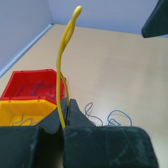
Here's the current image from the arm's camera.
- What's the straight distance from the spot at pixel (x=163, y=32) over to the red bin at (x=14, y=82)?
a. 425 mm
b. 760 mm
- a
- closer to camera: the red bin at (x=14, y=82) or the spot at pixel (x=159, y=134)?
a. the red bin at (x=14, y=82)
b. the spot at pixel (x=159, y=134)
- b
- Which is the more faraway one, the spot at pixel (x=154, y=129) or the spot at pixel (x=163, y=32)?
a. the spot at pixel (x=163, y=32)
b. the spot at pixel (x=154, y=129)
- b
- From the camera, how far is the spot at pixel (x=46, y=5)?
a. 741 mm
b. 468 mm
c. 295 mm
d. 186 mm
- a
- Where along the depth axis is the spot at pixel (x=22, y=27), counting from the camera?
a. 629 mm
b. 423 mm
- a
- how far between the spot at pixel (x=154, y=129) and the spot at pixel (x=46, y=5)
a. 1544 mm
b. 774 mm
c. 388 mm
- b
- In this picture, how far from the camera is the spot at pixel (x=42, y=8)?
a. 1489 mm
b. 719 mm
- b
